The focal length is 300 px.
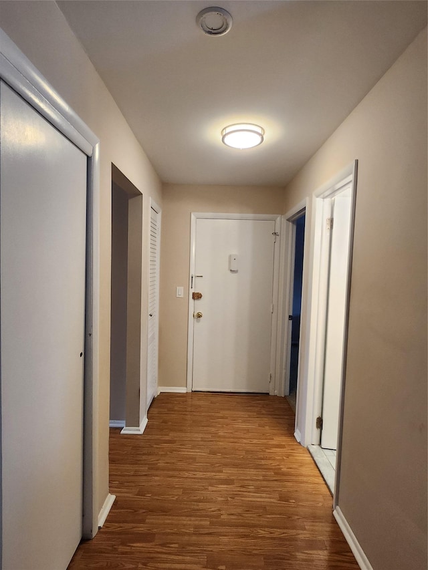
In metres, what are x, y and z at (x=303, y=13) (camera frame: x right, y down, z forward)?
(0.30, -0.93, 1.04)

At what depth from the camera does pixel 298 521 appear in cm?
166

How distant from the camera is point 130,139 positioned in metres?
1.97

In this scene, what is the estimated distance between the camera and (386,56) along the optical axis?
1.23 metres

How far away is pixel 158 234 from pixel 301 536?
2552 millimetres

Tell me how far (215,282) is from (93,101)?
2.18 m

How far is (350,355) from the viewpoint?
162 cm

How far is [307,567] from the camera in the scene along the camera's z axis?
4.58 ft

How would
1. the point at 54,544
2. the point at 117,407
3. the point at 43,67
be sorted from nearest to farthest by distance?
the point at 43,67, the point at 54,544, the point at 117,407

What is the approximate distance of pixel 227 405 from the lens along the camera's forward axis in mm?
3078

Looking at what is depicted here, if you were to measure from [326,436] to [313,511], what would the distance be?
69 centimetres

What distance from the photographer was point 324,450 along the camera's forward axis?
7.64ft

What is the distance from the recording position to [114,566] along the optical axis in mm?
1367

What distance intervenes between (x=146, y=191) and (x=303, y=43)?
157 cm

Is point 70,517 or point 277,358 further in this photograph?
point 277,358

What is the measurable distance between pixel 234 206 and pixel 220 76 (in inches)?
73.9

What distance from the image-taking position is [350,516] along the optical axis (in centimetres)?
154

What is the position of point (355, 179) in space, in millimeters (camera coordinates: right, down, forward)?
(748, -558, 1611)

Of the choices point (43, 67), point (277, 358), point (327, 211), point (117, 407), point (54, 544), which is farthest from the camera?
point (277, 358)

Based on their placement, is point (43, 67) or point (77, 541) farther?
point (77, 541)

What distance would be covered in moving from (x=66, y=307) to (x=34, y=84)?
0.76 metres

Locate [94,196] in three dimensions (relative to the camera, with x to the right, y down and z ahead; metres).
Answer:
(-0.55, -0.41, 1.41)

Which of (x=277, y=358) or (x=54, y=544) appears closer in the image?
(x=54, y=544)
